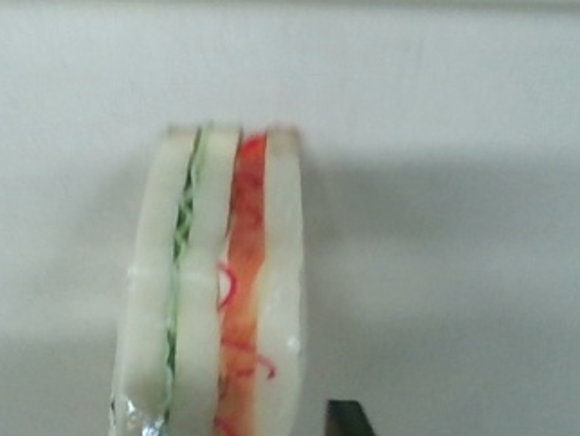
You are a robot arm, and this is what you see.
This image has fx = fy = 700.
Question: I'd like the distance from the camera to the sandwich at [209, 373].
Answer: About 7 inches.

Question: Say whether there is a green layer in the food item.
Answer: Yes, there is.

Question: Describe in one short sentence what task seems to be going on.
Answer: The gripper seems to be approaching a wrapped sandwich, perhaps to pick it up.

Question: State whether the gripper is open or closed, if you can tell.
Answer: Can't tell from this view.

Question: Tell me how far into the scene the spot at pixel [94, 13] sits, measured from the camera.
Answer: About 9 inches.

